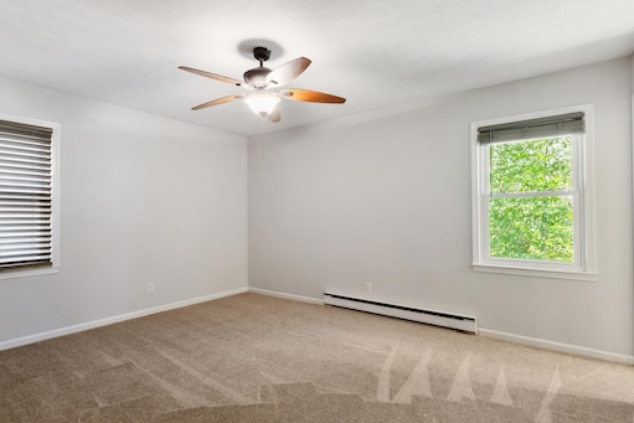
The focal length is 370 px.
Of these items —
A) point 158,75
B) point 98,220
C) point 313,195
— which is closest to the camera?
point 158,75

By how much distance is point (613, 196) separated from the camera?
313 cm

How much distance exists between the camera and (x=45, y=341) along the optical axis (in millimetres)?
3430

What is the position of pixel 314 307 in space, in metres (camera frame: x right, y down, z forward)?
(-0.04, 1.24, 4.83)

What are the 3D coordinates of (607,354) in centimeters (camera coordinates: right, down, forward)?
(238, 117, 314)

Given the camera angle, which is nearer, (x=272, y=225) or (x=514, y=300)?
(x=514, y=300)

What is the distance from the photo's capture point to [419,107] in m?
4.14

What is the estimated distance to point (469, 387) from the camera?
262cm

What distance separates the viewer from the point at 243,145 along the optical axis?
18.7 ft

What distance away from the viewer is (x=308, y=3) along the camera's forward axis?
2.21 metres

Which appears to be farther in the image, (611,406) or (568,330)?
(568,330)

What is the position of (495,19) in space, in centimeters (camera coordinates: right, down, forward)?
(116, -125, 246)

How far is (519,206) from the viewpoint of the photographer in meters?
3.62

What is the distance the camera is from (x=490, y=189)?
3.78 m

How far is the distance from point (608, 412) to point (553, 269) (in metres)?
1.34

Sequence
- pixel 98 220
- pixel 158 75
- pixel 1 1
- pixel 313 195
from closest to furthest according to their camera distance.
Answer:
1. pixel 1 1
2. pixel 158 75
3. pixel 98 220
4. pixel 313 195

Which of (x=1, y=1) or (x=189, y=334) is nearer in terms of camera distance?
(x=1, y=1)

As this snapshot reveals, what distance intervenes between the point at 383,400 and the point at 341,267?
2.42m

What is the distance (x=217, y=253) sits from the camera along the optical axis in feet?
17.4

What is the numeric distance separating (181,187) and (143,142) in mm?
756

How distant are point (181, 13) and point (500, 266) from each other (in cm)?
345

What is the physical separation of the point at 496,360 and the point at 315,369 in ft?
4.93

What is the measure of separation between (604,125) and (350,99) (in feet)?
7.47
